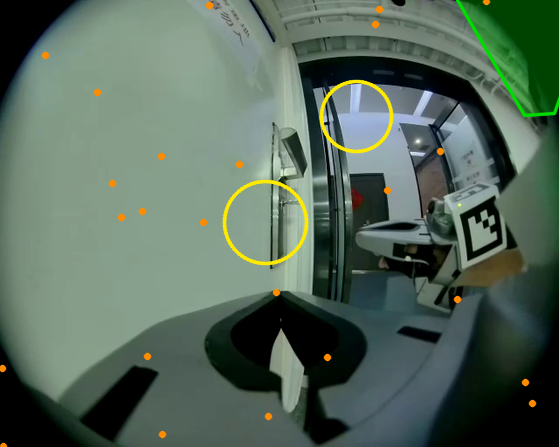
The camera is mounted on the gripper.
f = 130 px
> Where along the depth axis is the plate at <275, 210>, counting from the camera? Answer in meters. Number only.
0.259
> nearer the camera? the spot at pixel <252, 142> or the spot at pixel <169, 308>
spot at pixel <169, 308>
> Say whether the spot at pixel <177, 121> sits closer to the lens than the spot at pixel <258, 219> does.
yes
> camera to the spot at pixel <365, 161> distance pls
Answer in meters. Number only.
2.823
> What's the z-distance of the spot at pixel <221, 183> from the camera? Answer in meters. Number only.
0.139
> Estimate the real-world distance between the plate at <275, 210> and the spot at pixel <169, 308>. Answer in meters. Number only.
0.221
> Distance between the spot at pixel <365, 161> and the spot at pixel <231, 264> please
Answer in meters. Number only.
3.876
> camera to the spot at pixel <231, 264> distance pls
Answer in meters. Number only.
0.150
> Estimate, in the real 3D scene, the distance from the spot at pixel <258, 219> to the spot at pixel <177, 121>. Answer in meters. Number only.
0.167
